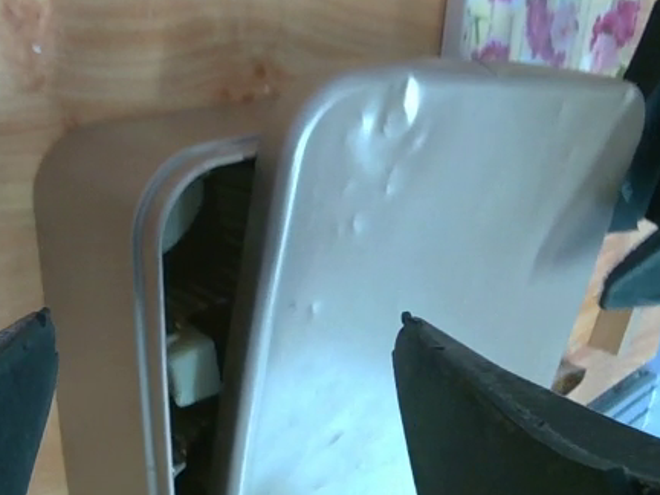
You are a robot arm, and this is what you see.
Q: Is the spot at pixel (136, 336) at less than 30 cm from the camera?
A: yes
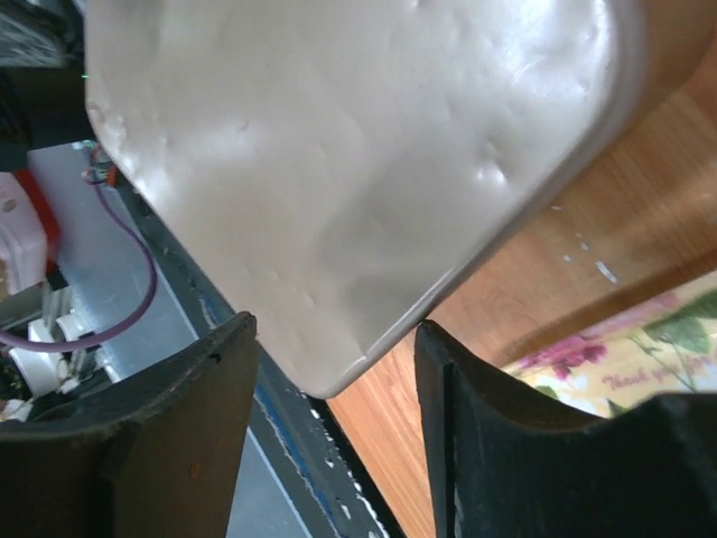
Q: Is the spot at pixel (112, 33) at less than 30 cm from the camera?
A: yes
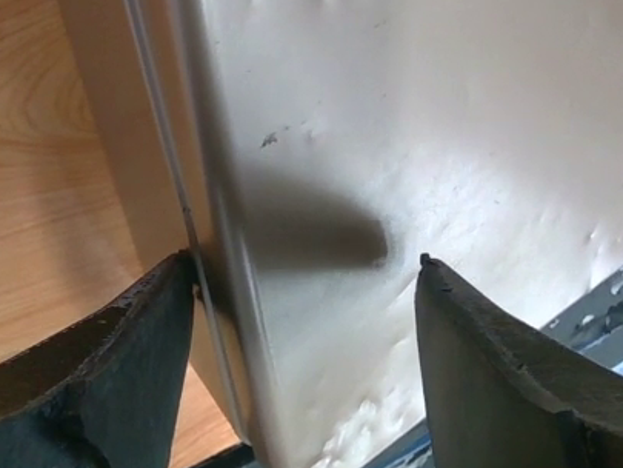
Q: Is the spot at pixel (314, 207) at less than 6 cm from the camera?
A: no
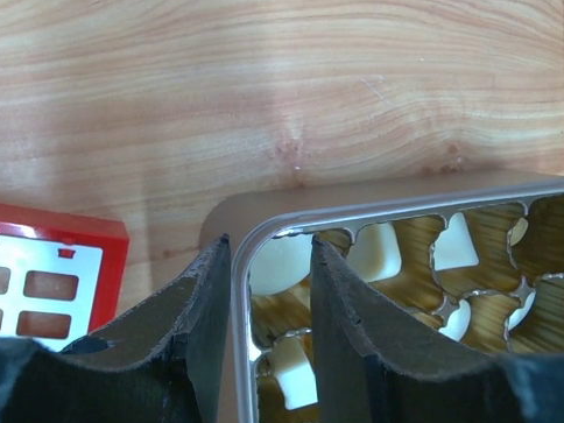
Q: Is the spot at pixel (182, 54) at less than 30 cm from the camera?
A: yes
